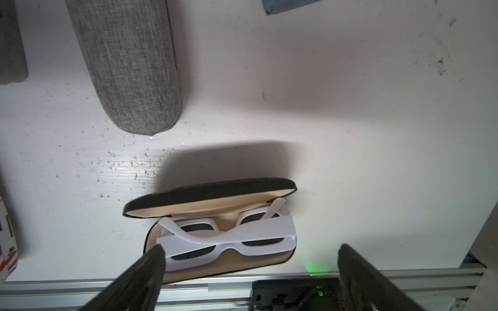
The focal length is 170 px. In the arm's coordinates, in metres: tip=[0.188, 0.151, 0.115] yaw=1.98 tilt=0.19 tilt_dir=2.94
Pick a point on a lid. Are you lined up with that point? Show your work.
Lid: at (194, 201)
Where the gripper would land: (241, 184)
Error right in the image ≈ -0.042 m
Error up in the image ≈ -0.006 m
Image right, in the arm's axes = (cos(yaw), sin(yaw)) = (cos(1.98), sin(1.98)) = (-0.398, 0.917)
Image up, in the arm's axes = (-sin(yaw), cos(yaw)) = (-0.917, -0.398)
Move = error right * image right + error up * image up = -0.042 * (-0.398, 0.917) + (-0.006) * (-0.917, -0.398) = (0.022, -0.036) m
New position = tip + move = (0.188, 0.151) + (0.022, -0.036) = (0.210, 0.115) m
Distance to move = sqrt(0.022^2 + (-0.036)^2) = 0.042 m
Lined up (within 0.02 m)? 0.042 >= 0.02, so no
